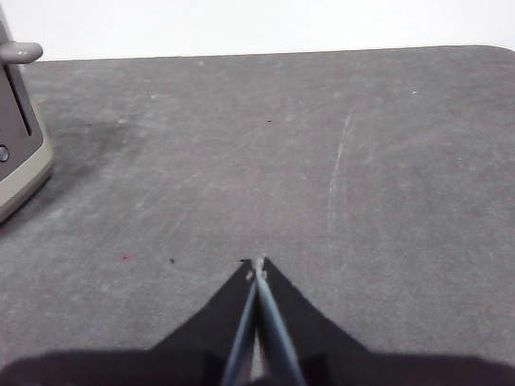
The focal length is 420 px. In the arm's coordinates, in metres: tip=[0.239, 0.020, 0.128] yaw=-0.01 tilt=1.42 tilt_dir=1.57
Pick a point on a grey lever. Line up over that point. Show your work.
Grey lever: at (18, 51)
Spot straight below the gripper: below the picture
Gap right in the picture ≈ -0.184 m
Gap up in the picture ≈ 0.244 m
Picture right, in the arm's axes = (cos(yaw), sin(yaw)) = (cos(-0.01), sin(-0.01)) = (1.000, -0.010)
Picture up, in the arm's axes = (-sin(yaw), cos(yaw)) = (0.010, 1.000)
Move = gap right × picture right + gap up × picture up = -0.184 × (1.000, -0.010) + 0.244 × (0.010, 1.000) = (-0.182, 0.246) m
New position = tip + move = (0.239, 0.020) + (-0.182, 0.246) = (0.057, 0.266) m
Length of the move = √((-0.182)² + 0.246²) = 0.306 m
Lined up to begin with (within 0.02 m)? 0.306 ≥ 0.02, so no
